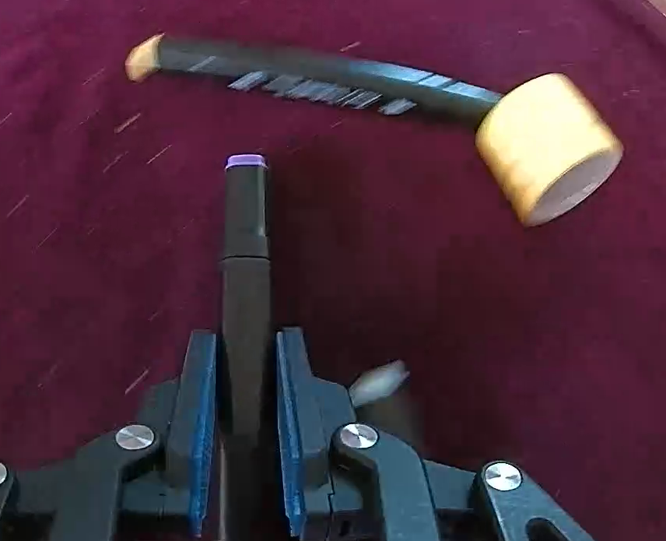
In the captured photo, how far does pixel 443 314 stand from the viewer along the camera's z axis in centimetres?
14.2

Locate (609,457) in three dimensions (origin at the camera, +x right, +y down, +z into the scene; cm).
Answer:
(9.2, 6.1, 12.8)

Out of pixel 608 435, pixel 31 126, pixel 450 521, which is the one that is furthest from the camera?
pixel 31 126

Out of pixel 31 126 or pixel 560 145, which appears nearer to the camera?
pixel 560 145

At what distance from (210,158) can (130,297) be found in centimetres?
5.6

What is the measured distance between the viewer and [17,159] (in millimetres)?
147

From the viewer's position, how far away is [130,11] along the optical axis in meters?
0.19

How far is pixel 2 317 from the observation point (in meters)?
0.12

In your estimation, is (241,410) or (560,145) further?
(560,145)

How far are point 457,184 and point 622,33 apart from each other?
18.2 cm

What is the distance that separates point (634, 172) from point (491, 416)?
0.419 feet

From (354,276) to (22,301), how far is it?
10.4 cm

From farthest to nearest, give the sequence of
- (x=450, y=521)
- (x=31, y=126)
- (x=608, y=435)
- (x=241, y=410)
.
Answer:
(x=31, y=126) > (x=608, y=435) > (x=241, y=410) > (x=450, y=521)

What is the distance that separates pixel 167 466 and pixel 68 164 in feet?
0.41

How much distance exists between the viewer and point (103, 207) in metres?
0.14

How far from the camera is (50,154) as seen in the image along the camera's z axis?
0.15 meters

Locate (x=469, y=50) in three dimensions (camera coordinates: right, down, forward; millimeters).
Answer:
(66, -96, 195)

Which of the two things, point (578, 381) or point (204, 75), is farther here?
point (204, 75)

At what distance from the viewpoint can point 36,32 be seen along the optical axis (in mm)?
178

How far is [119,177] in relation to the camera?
0.15m

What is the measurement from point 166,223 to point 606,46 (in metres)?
0.25

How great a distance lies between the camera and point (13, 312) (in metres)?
0.12

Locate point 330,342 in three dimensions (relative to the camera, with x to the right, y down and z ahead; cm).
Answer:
(0.0, 2.0, 13.5)
